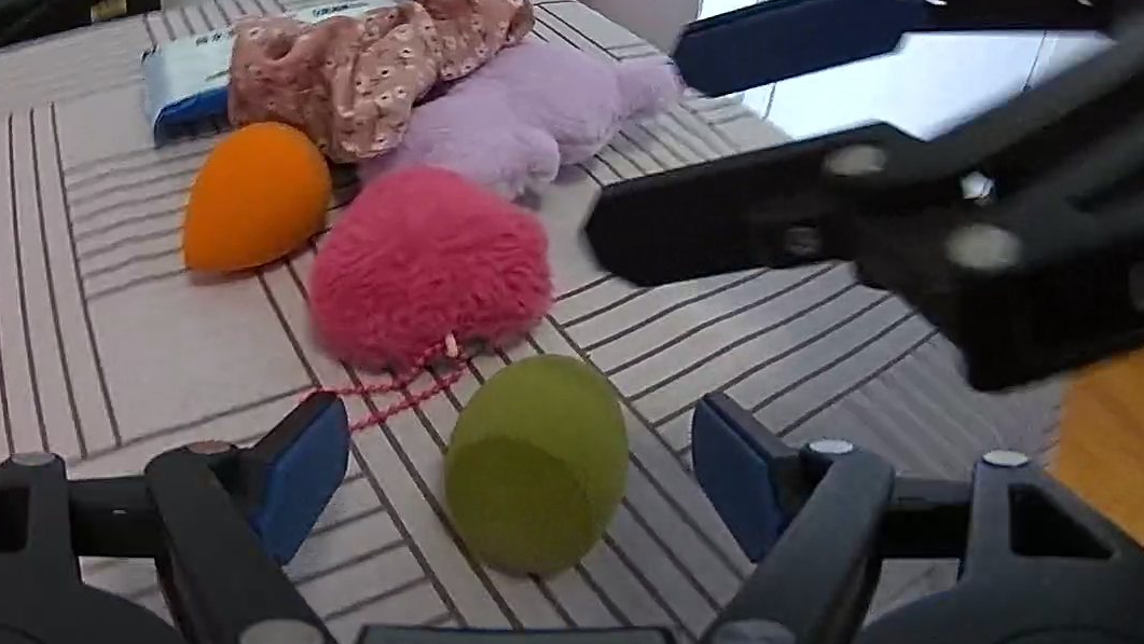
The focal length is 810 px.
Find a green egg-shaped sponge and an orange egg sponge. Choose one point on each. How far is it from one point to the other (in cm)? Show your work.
Green egg-shaped sponge: pixel (534, 474), depth ≈ 15.5 cm
Orange egg sponge: pixel (253, 196), depth ≈ 22.7 cm
Offset in the image plane ≈ 9.8 cm
Depth offset = 22.7 - 15.5 = 7.2 cm
Distance = sqrt(offset in the image plane^2 + depth offset^2) = sqrt(9.8^2 + 7.2^2) = 12.2 cm
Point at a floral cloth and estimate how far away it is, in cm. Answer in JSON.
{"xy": [378, 62], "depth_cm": 24.9}
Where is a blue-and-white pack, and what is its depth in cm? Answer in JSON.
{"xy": [183, 85], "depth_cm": 30.0}
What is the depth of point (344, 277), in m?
0.20
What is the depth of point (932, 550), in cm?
8.4
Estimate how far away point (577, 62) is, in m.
0.29
